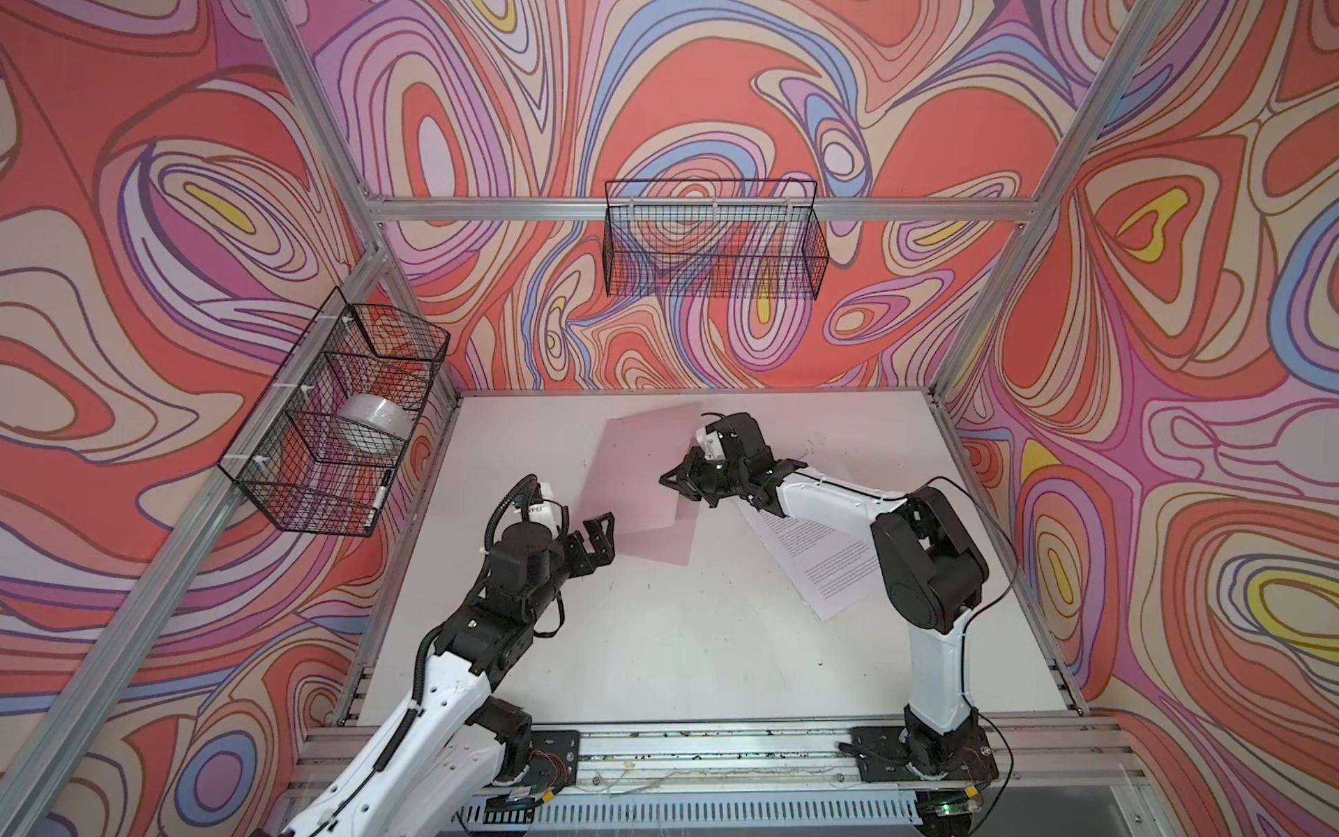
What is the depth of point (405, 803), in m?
0.517
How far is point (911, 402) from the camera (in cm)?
125.4
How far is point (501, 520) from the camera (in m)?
0.554
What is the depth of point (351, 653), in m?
0.881
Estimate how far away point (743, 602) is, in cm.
90.0
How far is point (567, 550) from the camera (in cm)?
69.3
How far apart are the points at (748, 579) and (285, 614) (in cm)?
71.8
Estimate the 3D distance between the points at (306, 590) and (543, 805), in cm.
47.6
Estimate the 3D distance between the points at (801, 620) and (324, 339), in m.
0.886
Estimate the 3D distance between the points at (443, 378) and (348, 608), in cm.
54.4
